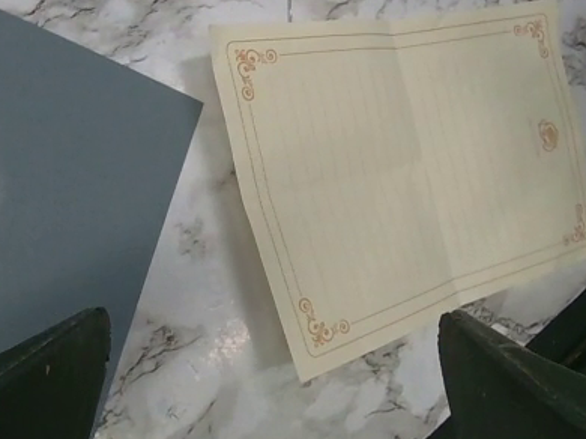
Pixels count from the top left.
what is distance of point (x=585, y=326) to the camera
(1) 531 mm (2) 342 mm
2
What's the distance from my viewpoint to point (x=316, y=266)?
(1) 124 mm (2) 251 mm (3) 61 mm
2
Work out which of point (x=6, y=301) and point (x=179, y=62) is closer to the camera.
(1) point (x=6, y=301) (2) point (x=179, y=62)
1
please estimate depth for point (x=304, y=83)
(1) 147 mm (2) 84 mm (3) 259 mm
3
